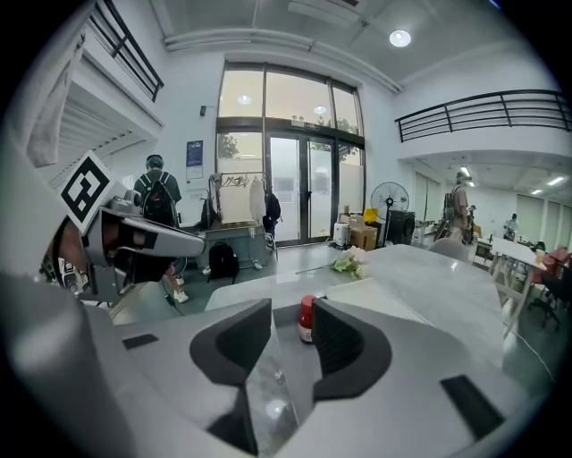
1. How far away from the viewer does pixel (x=332, y=224) sit in metres?
Approximately 3.23 meters.
2. How far away from the viewer does pixel (x=294, y=209) sit in metres?
Approximately 2.90 meters.
3. How far away from the viewer does pixel (x=281, y=120) sit in metres?
Approximately 2.31 meters.
4. How far away from the viewer does pixel (x=295, y=268) sit in metres?
Approximately 2.14 meters.
